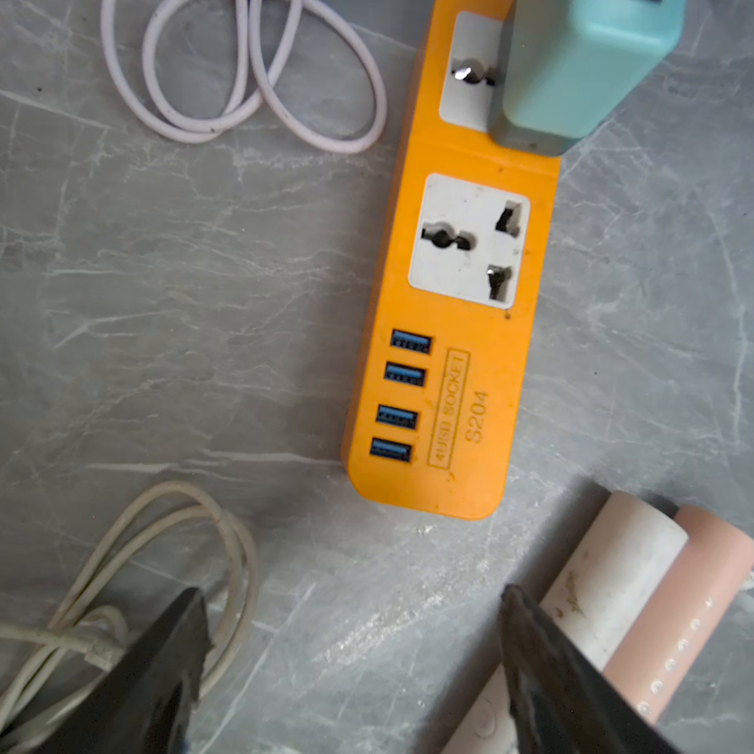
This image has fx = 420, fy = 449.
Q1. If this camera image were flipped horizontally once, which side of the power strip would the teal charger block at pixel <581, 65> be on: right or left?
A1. left

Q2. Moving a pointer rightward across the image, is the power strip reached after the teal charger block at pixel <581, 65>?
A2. no

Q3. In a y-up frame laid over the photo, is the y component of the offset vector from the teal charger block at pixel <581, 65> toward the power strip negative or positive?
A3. negative

